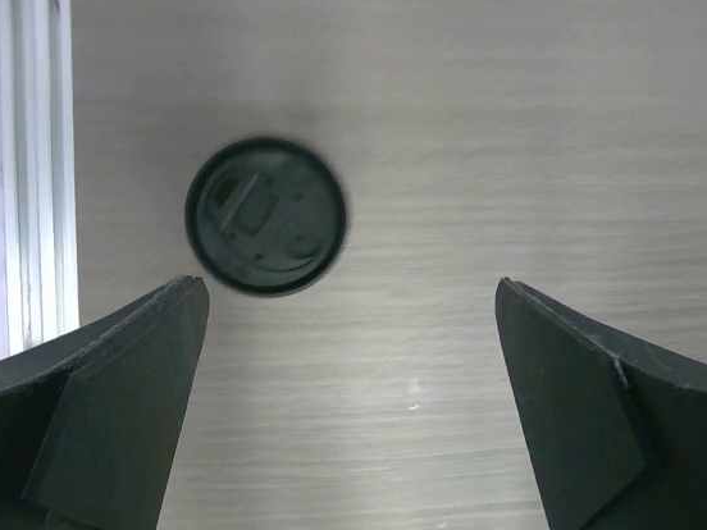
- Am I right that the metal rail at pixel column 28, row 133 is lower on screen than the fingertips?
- No.
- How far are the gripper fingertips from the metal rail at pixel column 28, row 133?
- 32.1 cm.
